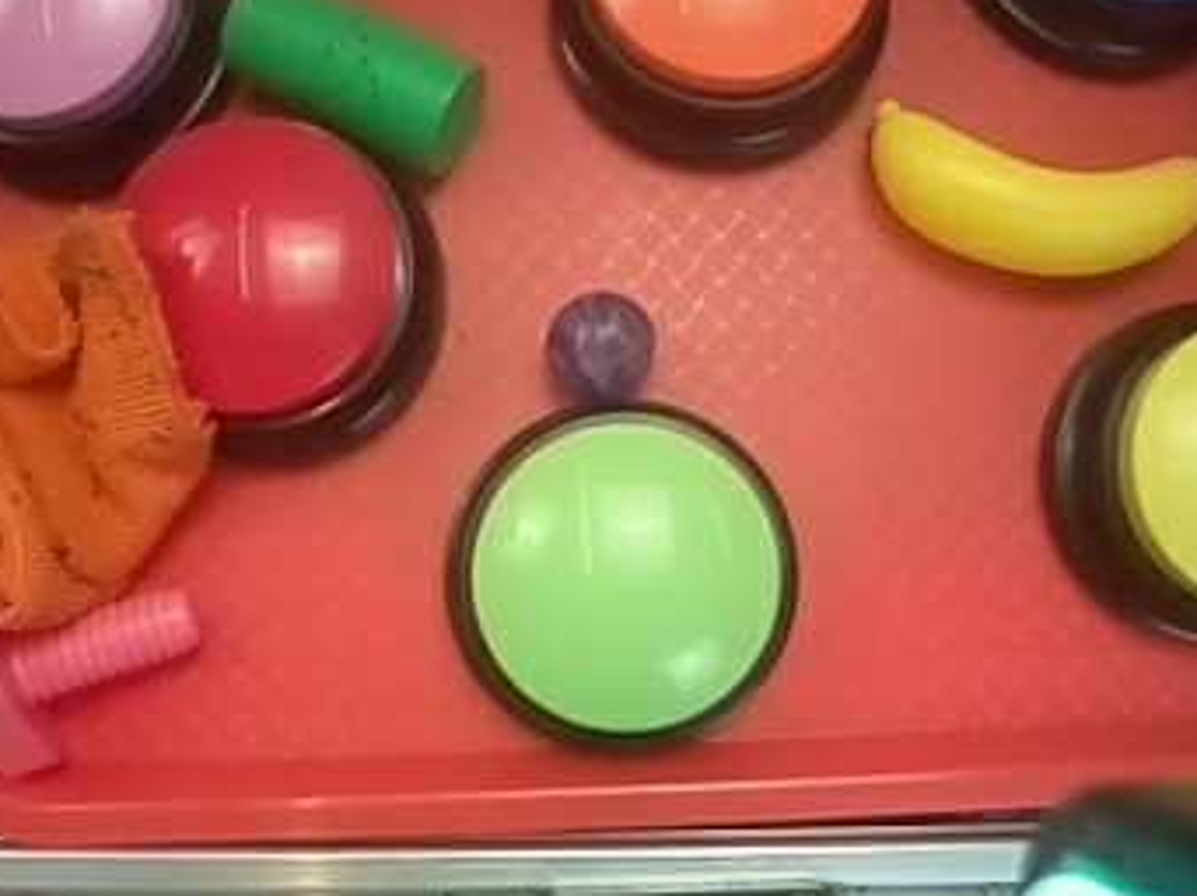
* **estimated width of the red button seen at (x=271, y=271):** 0.058m.
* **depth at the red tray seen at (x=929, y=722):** 0.296m.
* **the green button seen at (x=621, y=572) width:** 0.081m.
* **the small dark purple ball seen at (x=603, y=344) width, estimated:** 0.026m.
